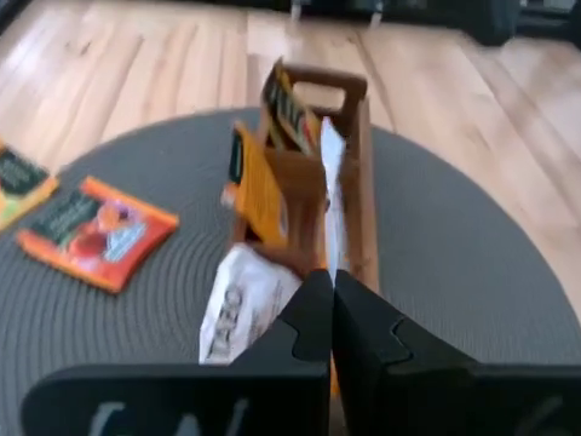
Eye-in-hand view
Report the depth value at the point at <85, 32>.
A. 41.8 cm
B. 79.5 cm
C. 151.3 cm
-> A. 41.8 cm
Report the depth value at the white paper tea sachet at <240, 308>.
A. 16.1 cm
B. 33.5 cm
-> A. 16.1 cm
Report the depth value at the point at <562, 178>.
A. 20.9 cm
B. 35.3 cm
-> B. 35.3 cm
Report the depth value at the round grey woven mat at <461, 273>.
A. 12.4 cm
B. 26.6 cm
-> B. 26.6 cm
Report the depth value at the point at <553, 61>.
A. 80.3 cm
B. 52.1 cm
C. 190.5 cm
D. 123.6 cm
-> B. 52.1 cm
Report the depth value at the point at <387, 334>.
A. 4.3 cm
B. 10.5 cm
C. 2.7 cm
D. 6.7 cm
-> D. 6.7 cm
